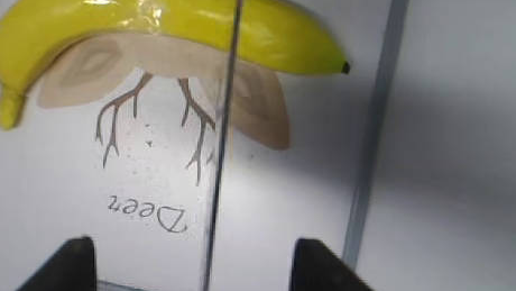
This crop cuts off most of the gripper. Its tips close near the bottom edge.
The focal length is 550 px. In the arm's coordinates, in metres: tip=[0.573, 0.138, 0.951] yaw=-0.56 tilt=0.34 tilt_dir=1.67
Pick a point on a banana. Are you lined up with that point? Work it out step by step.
Banana: pixel (157, 10)
Going straight down, the gripper lands at: (256, 168)
Error right in the picture ≈ -0.047 m
Error up in the picture ≈ 0.078 m
Picture right, in the arm's axes = (cos(yaw), sin(yaw)) = (cos(-0.56), sin(-0.56)) = (0.847, -0.531)
Picture up, in the arm's axes = (-sin(yaw), cos(yaw)) = (0.531, 0.847)
Move = error right * picture right + error up * picture up = -0.047 * (0.847, -0.531) + 0.078 * (0.531, 0.847) = (0.002, 0.091) m
New position = tip + move = (0.573, 0.138) + (0.002, 0.091) = (0.575, 0.229) m
Length of the move = sqrt(0.002^2 + 0.091^2) = 0.091 m
Lined up (within 0.02 m)? 0.091 >= 0.02, so no
